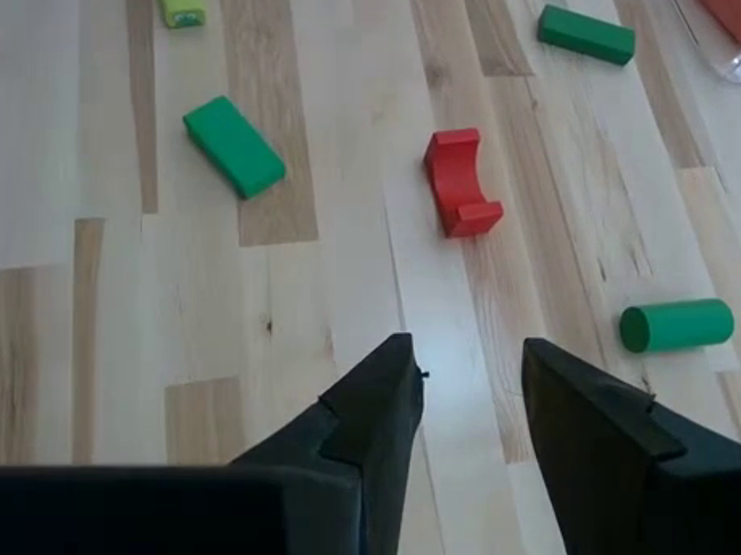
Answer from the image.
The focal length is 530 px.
How far in front of the tool tip does the light-green cylinder sit along the tool axis, ignoring sideways offset?
(1) 28 centimetres
(2) 41 centimetres
(3) 13 centimetres
(4) 19 centimetres
-> (4) 19 centimetres
Is the orange-red block at (468, 215) on the gripper's line, within 1.4 centimetres?
(1) No
(2) Yes
-> (1) No
How far is the orange-red block at (468, 215) from where the picture was taken?
(1) 16 centimetres
(2) 9 centimetres
(3) 31 centimetres
(4) 5 centimetres
-> (3) 31 centimetres
what's the side-to-side gap from the fingers to the light-green cylinder
(1) left by 15 centimetres
(2) right by 15 centimetres
-> (2) right by 15 centimetres
